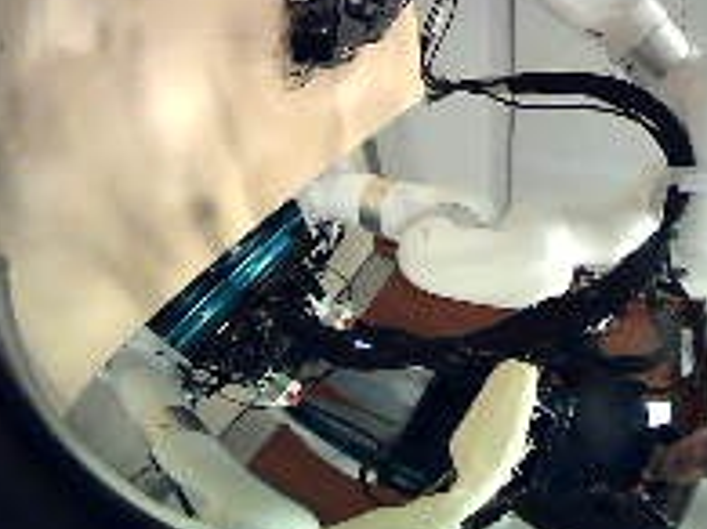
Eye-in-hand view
Can you tell how far the spot at (346, 110) is from the camera? A rough figure will do. -> around 16in
I want to know how far the spot at (197, 45) is from the camera. A rough figure will do. -> around 9in
Say which is more distant from the camera: the spot at (197, 99) or the spot at (545, 273). -> the spot at (197, 99)
